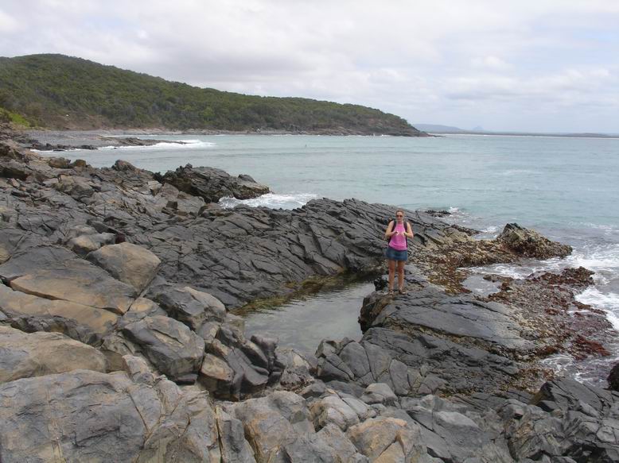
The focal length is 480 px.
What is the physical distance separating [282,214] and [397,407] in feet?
54.4

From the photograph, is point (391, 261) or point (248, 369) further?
point (391, 261)

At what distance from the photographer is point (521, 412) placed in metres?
9.42

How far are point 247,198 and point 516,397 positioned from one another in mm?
31251

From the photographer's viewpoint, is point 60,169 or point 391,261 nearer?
point 391,261

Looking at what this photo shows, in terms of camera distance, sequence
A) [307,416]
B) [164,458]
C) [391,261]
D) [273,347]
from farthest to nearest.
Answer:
[391,261] → [273,347] → [307,416] → [164,458]

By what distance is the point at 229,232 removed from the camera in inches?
871

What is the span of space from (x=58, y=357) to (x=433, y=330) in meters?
9.79

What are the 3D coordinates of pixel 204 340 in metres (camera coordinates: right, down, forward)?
(-2.24, 2.32, 10.22)

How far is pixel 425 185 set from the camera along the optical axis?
177ft

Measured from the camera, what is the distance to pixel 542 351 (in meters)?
13.5

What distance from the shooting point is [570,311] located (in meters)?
16.5

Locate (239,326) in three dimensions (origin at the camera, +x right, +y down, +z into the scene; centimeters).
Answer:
(-172, 235, 1184)

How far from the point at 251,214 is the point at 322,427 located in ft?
58.0

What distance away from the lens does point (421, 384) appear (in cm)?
1150

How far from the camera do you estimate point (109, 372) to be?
26.8 feet

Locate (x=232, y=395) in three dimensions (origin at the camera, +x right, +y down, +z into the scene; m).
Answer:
(-1.56, 3.35, 9.76)

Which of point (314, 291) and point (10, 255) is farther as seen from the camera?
point (314, 291)

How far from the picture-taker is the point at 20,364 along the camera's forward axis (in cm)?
682

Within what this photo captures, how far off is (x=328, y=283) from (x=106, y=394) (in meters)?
13.9

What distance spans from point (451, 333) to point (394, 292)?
110 inches

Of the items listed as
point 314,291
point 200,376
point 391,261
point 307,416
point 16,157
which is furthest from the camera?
point 16,157

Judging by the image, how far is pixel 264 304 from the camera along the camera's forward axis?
1738cm
